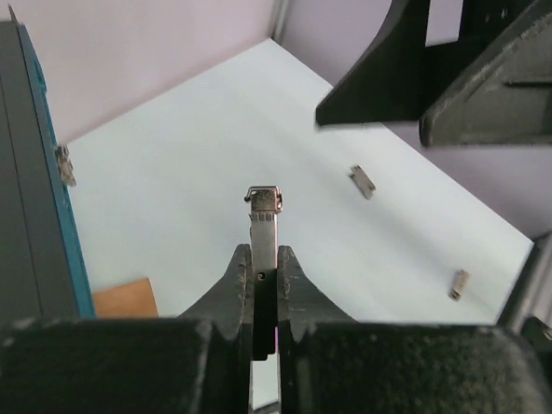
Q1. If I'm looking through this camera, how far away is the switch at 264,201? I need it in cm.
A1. 12.0

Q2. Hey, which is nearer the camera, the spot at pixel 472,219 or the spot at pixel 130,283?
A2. spot at pixel 130,283

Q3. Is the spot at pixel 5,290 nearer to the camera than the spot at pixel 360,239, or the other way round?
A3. spot at pixel 5,290

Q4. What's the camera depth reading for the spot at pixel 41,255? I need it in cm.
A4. 18.9

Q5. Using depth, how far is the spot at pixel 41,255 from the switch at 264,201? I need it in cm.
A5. 14.1

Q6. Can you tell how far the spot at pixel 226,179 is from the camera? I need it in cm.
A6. 60.6

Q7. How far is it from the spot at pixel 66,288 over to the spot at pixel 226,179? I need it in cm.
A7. 43.2

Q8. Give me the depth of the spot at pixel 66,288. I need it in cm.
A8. 18.4

